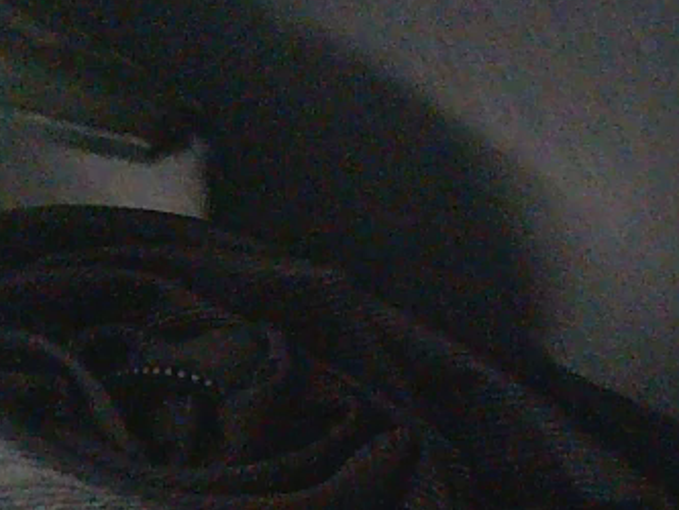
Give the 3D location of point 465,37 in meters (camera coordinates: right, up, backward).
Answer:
(0.012, 0.021, -0.078)

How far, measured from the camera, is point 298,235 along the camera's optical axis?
0.315 feet

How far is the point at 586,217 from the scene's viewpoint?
2.98 inches

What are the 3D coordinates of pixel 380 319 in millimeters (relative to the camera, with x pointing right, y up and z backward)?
(5, -7, -89)

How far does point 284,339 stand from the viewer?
0.092 metres

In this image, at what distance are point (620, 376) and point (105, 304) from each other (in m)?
0.057

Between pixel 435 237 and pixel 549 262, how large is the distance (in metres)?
0.013

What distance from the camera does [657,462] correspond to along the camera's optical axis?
77 mm

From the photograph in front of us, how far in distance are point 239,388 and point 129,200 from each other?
1.49 inches

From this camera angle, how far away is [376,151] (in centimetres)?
8.7

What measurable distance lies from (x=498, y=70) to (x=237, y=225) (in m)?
0.039

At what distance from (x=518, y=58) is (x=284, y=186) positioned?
3.2cm

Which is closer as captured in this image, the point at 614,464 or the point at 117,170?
the point at 614,464

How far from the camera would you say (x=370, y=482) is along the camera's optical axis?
0.081 m

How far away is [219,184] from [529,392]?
46mm

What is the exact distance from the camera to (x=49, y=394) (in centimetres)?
8.3

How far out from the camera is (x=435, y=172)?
0.275 feet

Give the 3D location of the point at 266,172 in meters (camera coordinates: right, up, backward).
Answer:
(-0.009, 0.010, -0.097)

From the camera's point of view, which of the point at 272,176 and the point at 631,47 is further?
the point at 272,176

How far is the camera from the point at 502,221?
0.081 meters

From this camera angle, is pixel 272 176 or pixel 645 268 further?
pixel 272 176
